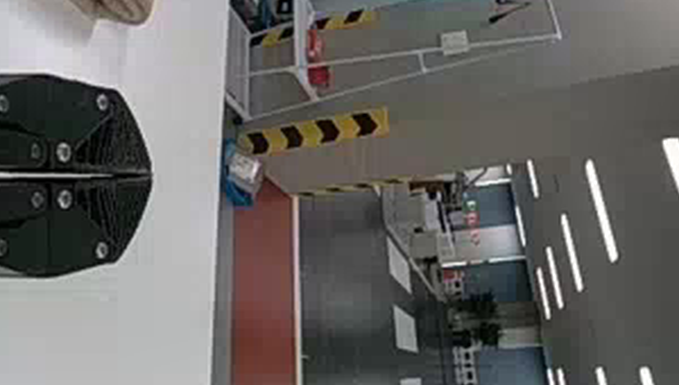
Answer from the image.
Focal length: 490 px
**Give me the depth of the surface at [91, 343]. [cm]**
Approx. 37.3 centimetres.

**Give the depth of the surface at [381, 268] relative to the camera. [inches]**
Approx. 245.3 inches.

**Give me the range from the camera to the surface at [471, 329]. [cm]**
Approx. 1324.8 centimetres.

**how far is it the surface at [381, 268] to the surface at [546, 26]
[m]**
Approx. 4.325 metres.

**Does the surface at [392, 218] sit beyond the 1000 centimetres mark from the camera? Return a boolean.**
False

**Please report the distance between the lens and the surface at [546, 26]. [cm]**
Approx. 228.5 centimetres.

